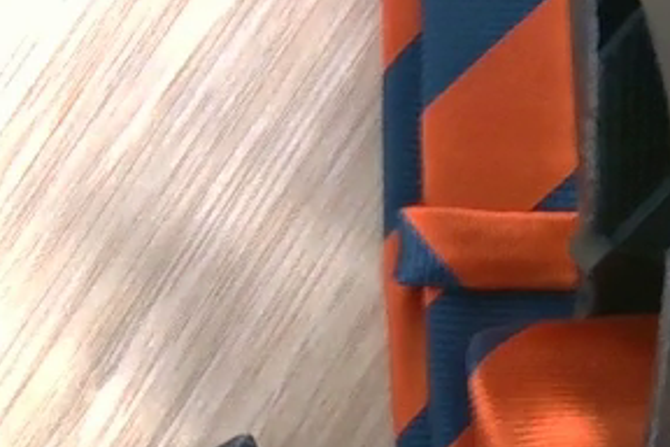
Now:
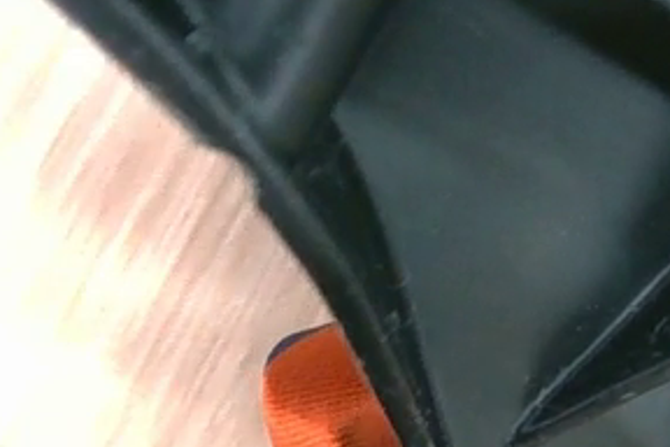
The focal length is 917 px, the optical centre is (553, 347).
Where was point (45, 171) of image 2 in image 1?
[167, 98]
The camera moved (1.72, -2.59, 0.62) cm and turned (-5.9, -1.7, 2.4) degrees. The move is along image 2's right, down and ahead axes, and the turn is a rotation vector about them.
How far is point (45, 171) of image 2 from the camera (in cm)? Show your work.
Match in image 1: (167, 98)
Lens distortion: small
Corrected for the turn = (167, 98) rotated by (5.9, 1.7, -2.4) degrees = (174, 14)
Disparity in y = 14 − 171 = -157 px
Pixels from centre = 14 − 347 = -333 px
Depth = (focal length × move down − pixels from centre × move ahead) / disparity = (917 × (-2.59) − (-333) × 0.62) / (-157) = (-2375.03 − (-206.46)) / (-157) = -2168.57 / (-157) = 13.8 cm
